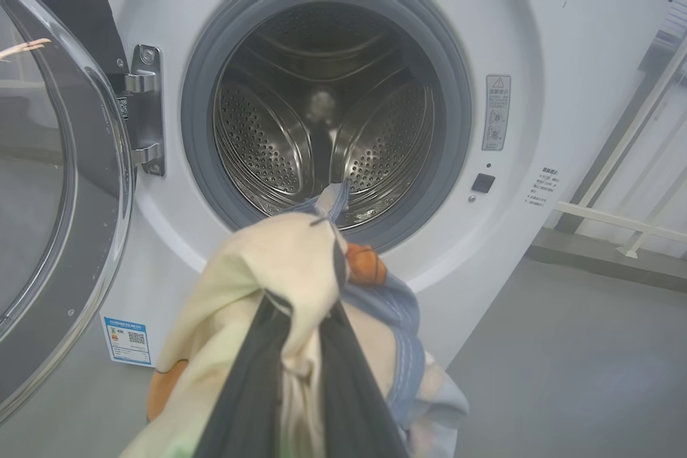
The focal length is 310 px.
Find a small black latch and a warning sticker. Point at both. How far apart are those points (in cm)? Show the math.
Small black latch: pixel (483, 183), depth ≈ 39.0 cm
Warning sticker: pixel (497, 80), depth ≈ 33.2 cm
Offset in the image plane ≈ 10.6 cm
Depth offset = 39.0 − 33.2 = 5.8 cm
Total distance = √(offset in the image plane² + depth offset²) = √(10.6² + 5.8²) = 12.1 cm
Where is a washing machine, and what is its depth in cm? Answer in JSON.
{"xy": [186, 128], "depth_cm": 36.7}
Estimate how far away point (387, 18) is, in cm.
30.6
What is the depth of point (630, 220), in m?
1.347
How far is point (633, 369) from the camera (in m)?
0.803
